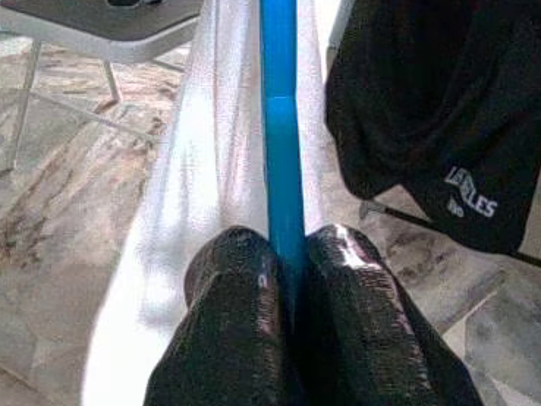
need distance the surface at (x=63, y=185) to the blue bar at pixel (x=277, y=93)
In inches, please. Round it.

51 inches

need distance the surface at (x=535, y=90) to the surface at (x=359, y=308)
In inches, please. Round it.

25 inches

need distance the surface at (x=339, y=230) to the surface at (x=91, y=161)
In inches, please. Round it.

53 inches

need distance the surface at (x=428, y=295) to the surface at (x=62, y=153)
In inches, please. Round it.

35 inches

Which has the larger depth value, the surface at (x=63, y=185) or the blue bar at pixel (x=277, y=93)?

The surface at (x=63, y=185)

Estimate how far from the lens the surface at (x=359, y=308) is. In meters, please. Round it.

0.07 meters

